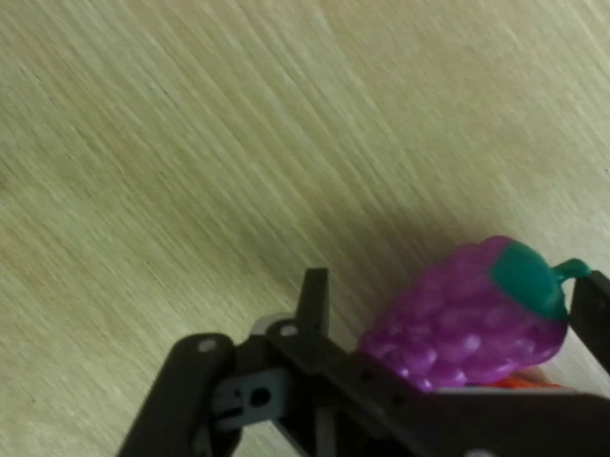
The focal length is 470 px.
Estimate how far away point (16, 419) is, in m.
0.173
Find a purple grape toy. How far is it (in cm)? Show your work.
Location: (462, 311)
Opposite edges: (433, 266), (529, 367)
Apparent size = √((529 − 433)² + (367 − 266)²) = 139 px
True size ≈ 4.1 cm
Depth = focal length × true size / apparent size = 470 × 4.1 / 139 = 13.9 cm
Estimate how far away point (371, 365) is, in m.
0.095
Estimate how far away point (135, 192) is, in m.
0.164
